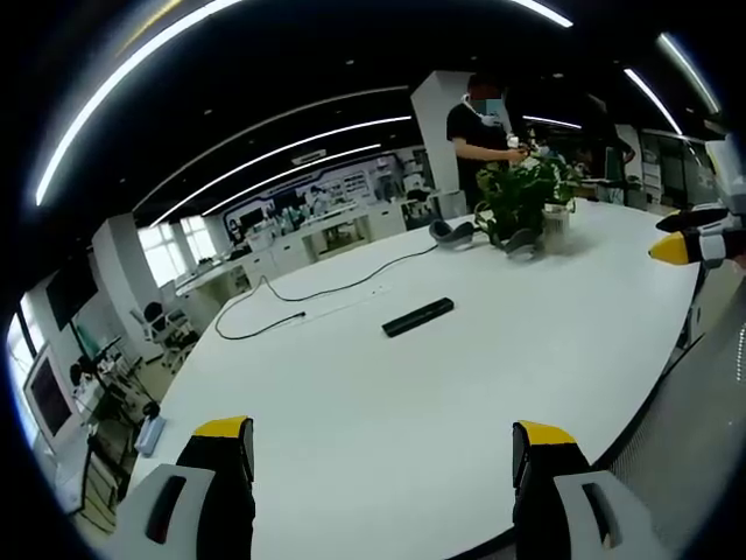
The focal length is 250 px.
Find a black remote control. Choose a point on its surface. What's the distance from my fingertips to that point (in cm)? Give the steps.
Where the fingertips would meet: at (380, 395), depth ≈ 12.4 cm
Black remote control: at (438, 308), depth ≈ 48.2 cm
Ahead = object depth - fingertip depth = 48.2 - 12.4 = 35.8 cm
Right of the fingertips ≈ 10.9 cm
Down from the fingertips ≈ -3.3 cm
Distance = √(ahead² + right² + down²) = √(35.8² + 10.9² + (-3.3)²) = 37.6 cm
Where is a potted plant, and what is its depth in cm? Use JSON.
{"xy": [525, 193], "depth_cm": 56.3}
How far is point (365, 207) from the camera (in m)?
2.90
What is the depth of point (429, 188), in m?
3.10
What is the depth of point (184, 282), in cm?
271.3
